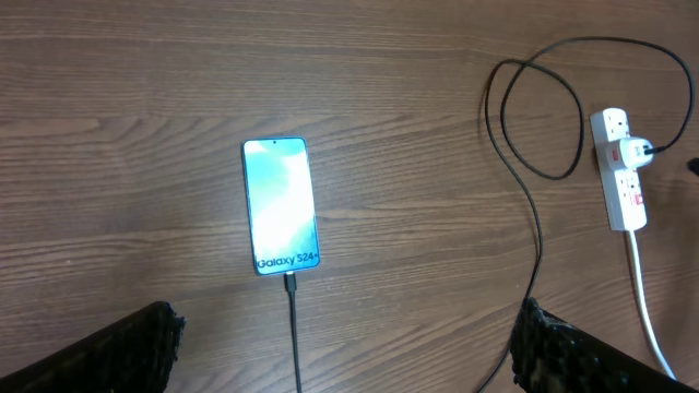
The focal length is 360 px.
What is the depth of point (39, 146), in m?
0.35
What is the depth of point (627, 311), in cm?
59.5
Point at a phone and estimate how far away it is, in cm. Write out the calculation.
Pixel: (275, 156)
Opposite edges: (272, 138), (288, 271)
Apparent size = √((288 - 272)² + (271 - 138)²) = 134 px
True size ≈ 15.6 cm
Distance = focal length · true size / apparent size = 360 · 15.6 / 134 = 41.9 cm
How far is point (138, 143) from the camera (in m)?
0.38
